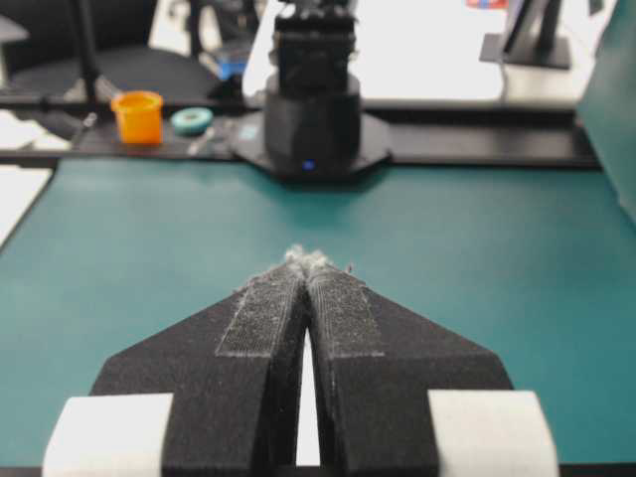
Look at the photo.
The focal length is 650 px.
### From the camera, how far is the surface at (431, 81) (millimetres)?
1061 millimetres

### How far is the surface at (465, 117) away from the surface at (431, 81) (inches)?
4.6 inches

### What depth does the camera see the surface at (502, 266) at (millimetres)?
652 millimetres

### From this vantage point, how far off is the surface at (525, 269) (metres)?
0.648 metres

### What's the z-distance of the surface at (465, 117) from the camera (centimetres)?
98.1 centimetres

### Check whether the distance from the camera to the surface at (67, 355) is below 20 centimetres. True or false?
false

